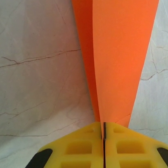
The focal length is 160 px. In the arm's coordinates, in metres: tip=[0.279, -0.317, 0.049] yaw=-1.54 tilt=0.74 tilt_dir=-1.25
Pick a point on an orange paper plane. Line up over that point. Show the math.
Orange paper plane: pixel (117, 41)
Going straight down, the gripper lands at: (75, 111)
Error right in the image ~ 0.038 m
Error up in the image ~ 0.048 m
Image right, in the arm's axes = (cos(yaw), sin(yaw)) = (cos(-1.54), sin(-1.54)) = (0.031, -1.000)
Image up, in the arm's axes = (-sin(yaw), cos(yaw)) = (1.000, 0.031)
Move = error right * image right + error up * image up = 0.038 * (0.031, -1.000) + 0.048 * (1.000, 0.031) = (0.049, -0.037) m
Goal = tip + move = (0.279, -0.317) + (0.049, -0.037) = (0.328, -0.354) m
Distance to move = sqrt(0.049**2 + (-0.037)**2) = 0.061 m
Lined up before the move (within 0.02 m)? 0.061 >= 0.02, so no
